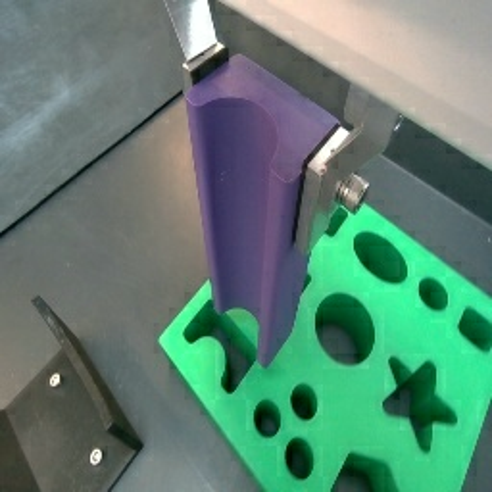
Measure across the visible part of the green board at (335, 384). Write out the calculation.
Physical size ≈ 24.7 cm
Edges: (238, 452), (474, 287)
Size in pixels = √((474 − 238)² + (452 − 287)²) = 288 px
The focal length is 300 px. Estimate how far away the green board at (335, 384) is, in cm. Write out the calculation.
Distance from the camera = focal length × physical size ÷ size in pixels = 300 × 24.7 ÷ 288 = 25.7 cm
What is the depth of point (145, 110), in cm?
48.4
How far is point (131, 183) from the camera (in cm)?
42.7
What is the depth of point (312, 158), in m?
0.111
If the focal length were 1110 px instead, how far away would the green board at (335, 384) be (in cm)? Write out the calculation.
Distance from the camera = focal length × physical size ÷ size in pixels = 1110 × 24.7 ÷ 288 = 95.2 cm
